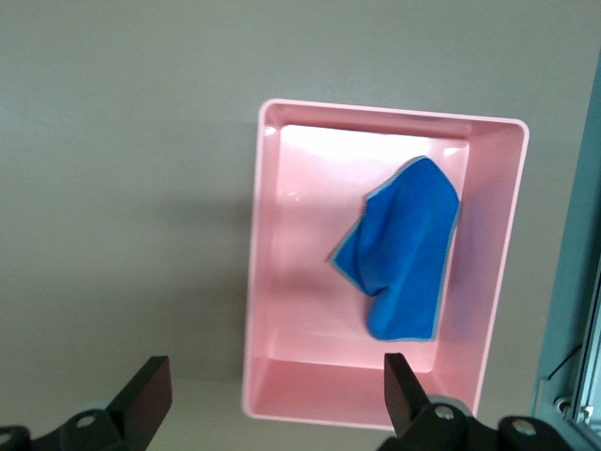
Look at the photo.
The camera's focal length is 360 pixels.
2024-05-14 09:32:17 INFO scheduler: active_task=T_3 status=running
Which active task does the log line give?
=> T_3
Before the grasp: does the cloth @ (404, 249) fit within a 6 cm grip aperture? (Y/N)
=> N
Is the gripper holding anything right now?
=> No, nothing
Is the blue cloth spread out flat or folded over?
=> Folded over
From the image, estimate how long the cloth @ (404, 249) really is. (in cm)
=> 21.6 cm
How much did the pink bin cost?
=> Can't tell from the photo
